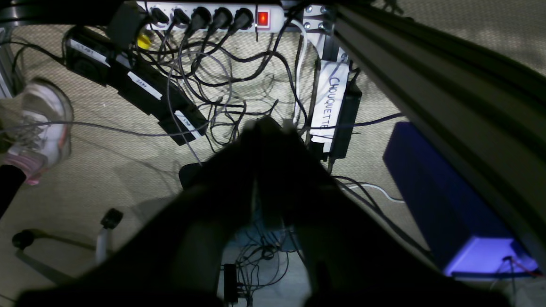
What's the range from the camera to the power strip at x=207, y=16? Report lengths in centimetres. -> 49.0 cm
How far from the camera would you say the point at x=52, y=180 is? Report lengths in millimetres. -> 796 mm
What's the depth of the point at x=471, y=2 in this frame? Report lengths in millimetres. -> 550 mm
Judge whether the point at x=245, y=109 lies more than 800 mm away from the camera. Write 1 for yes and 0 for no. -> 0
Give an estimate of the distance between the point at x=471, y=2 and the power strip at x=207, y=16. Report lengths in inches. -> 22.0 in
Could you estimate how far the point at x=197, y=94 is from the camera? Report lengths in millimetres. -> 622 mm
